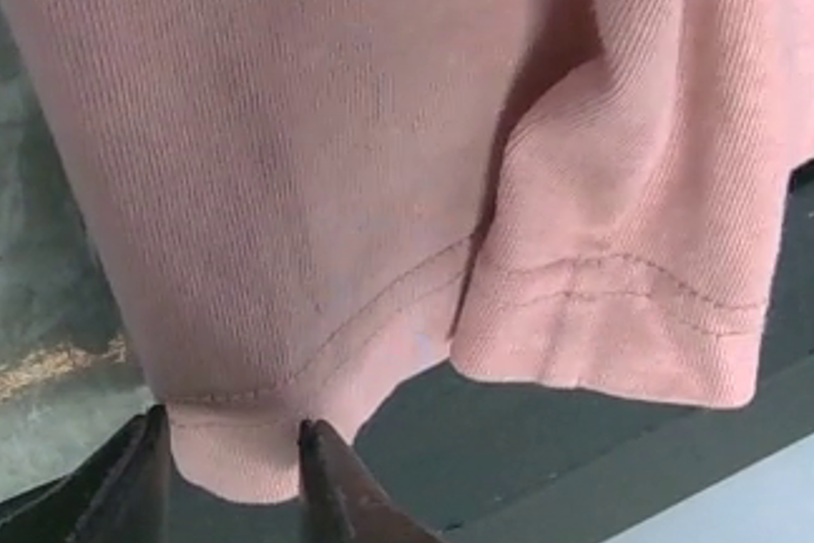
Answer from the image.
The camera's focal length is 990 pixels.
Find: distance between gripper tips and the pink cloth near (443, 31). 6.6 centimetres
